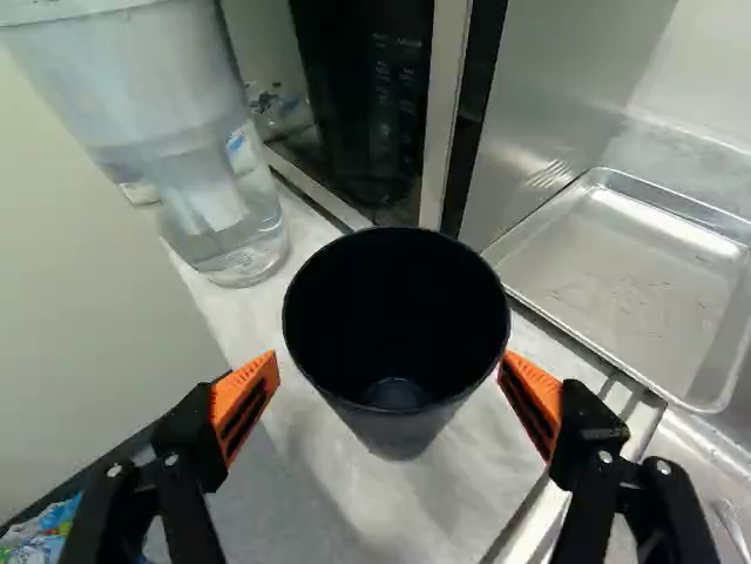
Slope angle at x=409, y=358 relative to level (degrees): 85°
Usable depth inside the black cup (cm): 15.5 centimeters
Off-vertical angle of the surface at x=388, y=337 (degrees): 6°
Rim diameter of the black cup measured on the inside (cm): 8.2 centimeters
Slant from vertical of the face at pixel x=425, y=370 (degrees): 6°
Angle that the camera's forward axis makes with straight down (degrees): 40°
